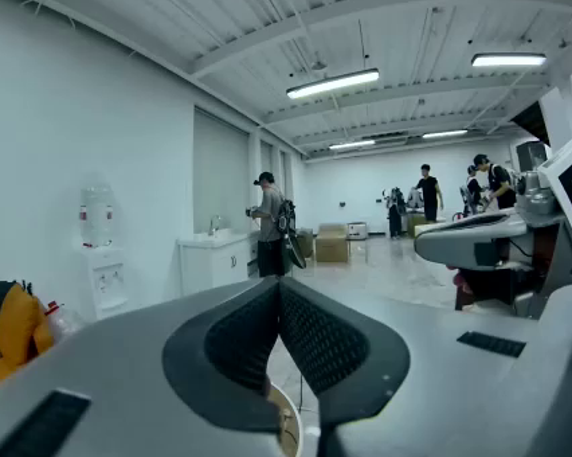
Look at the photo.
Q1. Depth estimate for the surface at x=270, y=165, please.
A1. 496.3 centimetres

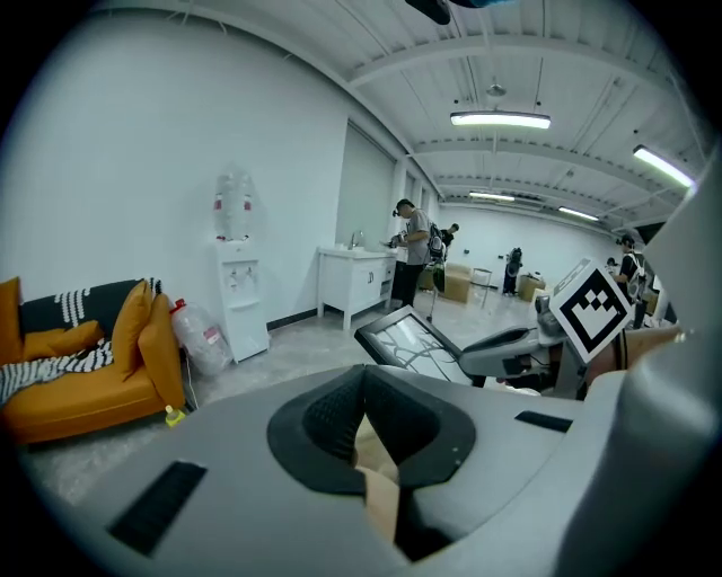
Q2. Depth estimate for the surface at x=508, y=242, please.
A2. 473.3 centimetres

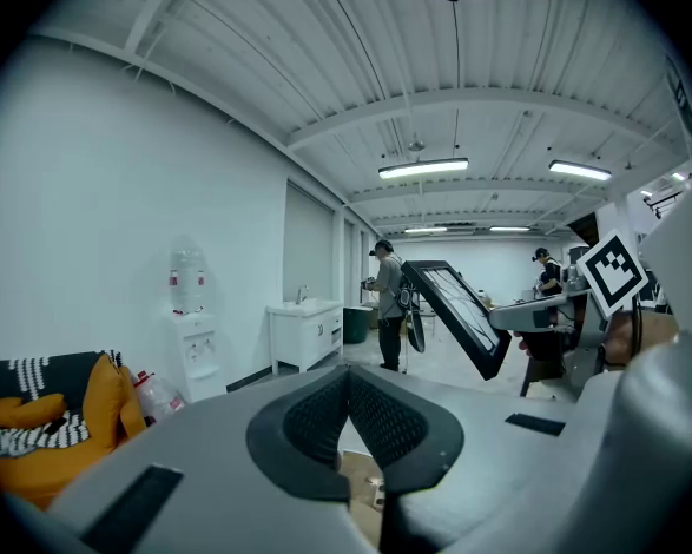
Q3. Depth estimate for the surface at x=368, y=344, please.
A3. 317.0 centimetres

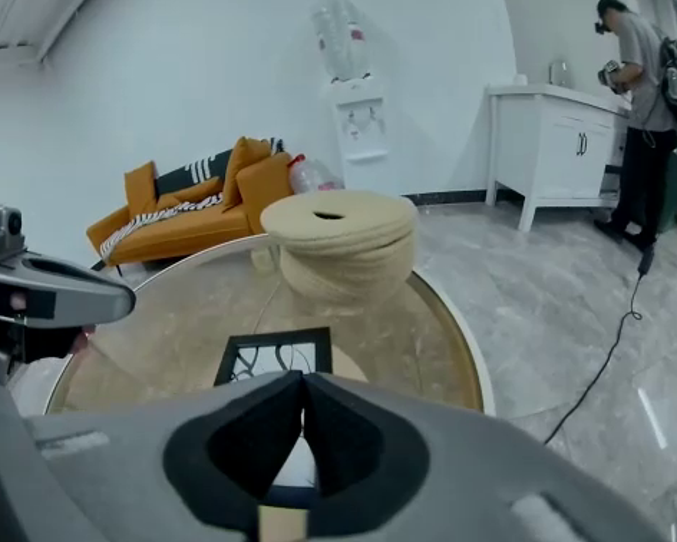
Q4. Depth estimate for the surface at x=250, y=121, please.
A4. 130.9 centimetres

